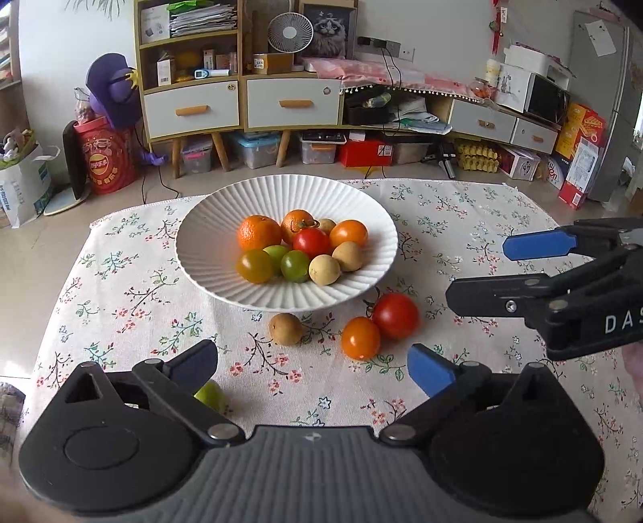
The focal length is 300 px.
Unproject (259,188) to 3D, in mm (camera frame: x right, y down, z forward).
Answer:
(-63, -101, 336)

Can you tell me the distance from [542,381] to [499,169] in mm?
1830

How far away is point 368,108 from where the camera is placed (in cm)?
104.6

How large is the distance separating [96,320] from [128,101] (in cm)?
107.0

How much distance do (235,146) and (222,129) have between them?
15.6 centimetres

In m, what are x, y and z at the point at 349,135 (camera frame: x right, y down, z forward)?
(0.154, -0.588, 1.158)

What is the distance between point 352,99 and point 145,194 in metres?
0.887

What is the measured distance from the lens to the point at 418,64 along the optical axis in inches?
45.88

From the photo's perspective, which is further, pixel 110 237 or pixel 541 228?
pixel 541 228

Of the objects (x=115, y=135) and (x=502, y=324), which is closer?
(x=502, y=324)

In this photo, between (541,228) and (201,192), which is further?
(201,192)

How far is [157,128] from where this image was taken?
91.1 cm

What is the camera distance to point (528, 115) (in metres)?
1.164

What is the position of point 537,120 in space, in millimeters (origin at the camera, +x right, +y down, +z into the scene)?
(1297, -896, 1190)

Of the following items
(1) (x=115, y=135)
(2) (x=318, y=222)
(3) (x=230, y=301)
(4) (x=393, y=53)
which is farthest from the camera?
(4) (x=393, y=53)

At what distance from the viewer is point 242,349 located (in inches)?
8.88

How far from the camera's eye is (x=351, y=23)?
0.973 meters

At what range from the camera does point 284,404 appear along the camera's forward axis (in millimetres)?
195

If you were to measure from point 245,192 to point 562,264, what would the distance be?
0.450 metres

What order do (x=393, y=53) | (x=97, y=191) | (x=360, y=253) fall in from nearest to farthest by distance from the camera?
(x=360, y=253) < (x=97, y=191) < (x=393, y=53)

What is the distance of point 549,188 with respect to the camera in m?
1.437

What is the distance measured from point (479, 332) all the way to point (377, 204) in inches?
6.50

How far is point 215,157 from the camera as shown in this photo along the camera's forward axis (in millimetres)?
1144
